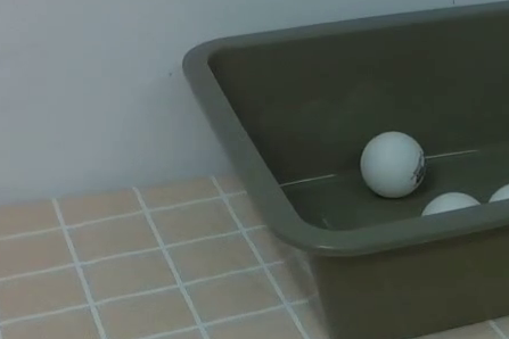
the white table tennis ball @ (390, 164) span across (mm): 39
the white table tennis ball @ (390, 164) range from camera (mm): 615
